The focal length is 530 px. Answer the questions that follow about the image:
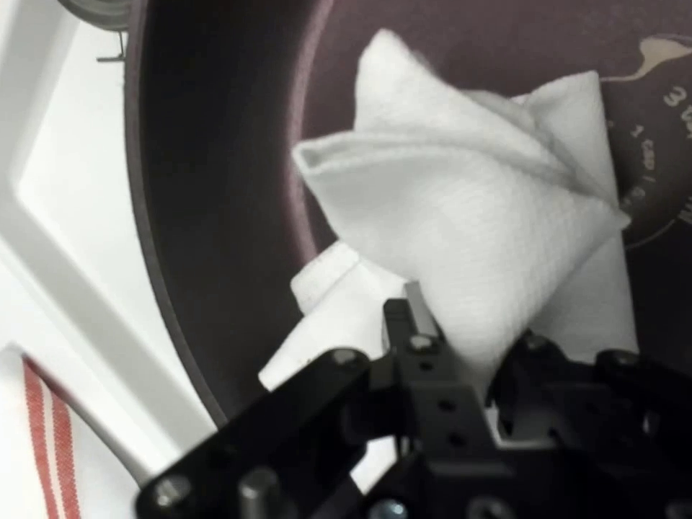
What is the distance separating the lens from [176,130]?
20.3 centimetres

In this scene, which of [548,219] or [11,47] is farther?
[11,47]

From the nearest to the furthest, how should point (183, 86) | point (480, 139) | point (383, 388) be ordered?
1. point (383, 388)
2. point (480, 139)
3. point (183, 86)

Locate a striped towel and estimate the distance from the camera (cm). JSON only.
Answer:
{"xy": [52, 447], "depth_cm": 33.4}

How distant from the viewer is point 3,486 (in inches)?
13.60

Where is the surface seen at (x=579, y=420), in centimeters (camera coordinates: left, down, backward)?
(-4.1, 2.9, -9.4)

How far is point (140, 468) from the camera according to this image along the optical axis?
33.5 centimetres

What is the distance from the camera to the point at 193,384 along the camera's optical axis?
21.1cm

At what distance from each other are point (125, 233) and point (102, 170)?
0.04m

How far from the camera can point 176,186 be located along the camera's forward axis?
209mm

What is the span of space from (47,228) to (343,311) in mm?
237

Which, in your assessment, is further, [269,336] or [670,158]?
[269,336]

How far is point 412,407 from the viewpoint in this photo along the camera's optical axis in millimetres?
97

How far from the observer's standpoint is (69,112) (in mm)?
292

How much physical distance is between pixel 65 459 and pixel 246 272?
0.21 metres

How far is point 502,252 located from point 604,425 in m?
0.05

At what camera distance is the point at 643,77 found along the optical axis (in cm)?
16.0

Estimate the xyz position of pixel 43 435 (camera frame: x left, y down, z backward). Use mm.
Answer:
(194, 113, -338)

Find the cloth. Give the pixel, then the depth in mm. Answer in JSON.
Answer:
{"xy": [460, 201], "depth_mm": 136}
